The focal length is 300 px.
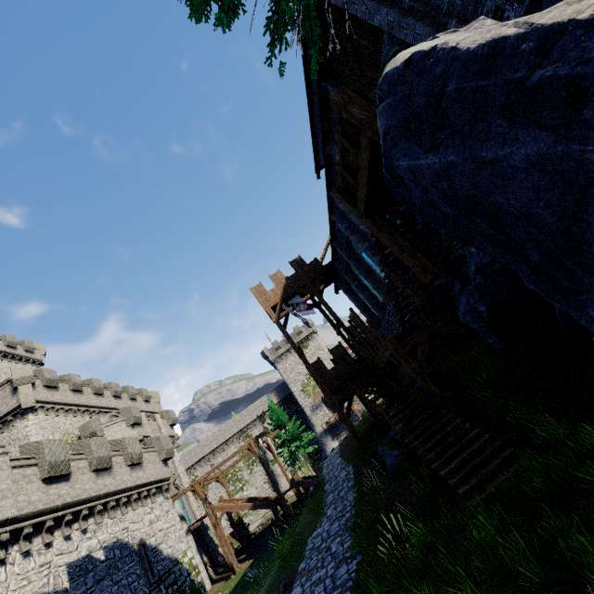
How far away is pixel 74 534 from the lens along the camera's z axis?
47.0 ft

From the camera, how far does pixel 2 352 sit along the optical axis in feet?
129

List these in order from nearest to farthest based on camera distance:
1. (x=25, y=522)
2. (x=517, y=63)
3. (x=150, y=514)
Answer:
(x=517, y=63)
(x=25, y=522)
(x=150, y=514)

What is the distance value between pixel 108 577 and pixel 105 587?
41 cm

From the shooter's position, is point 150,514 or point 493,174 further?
point 150,514

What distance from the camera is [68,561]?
43.7ft

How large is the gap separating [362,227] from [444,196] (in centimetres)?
1352

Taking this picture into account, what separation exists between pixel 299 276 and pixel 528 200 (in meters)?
22.2

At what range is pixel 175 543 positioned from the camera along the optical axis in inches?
779

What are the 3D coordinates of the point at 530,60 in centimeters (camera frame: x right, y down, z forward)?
(143, -145, 182)

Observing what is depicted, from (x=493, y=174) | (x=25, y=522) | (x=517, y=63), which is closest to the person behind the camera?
(x=517, y=63)

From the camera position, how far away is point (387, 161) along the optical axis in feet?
10.6

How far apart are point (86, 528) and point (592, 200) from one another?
2172 centimetres

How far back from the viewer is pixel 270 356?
56625 millimetres

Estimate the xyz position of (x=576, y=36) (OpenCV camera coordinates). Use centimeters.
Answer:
(154, -143, 163)

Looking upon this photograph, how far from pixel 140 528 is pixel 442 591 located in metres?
19.3

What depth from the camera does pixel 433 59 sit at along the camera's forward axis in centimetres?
242

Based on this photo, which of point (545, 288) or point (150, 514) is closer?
point (545, 288)

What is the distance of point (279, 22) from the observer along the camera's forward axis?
5.77 meters

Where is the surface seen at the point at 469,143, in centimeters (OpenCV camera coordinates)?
(135, -121, 234)

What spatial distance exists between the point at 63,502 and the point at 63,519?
28.2 inches

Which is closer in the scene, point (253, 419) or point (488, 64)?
point (488, 64)

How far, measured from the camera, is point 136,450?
66.7 ft
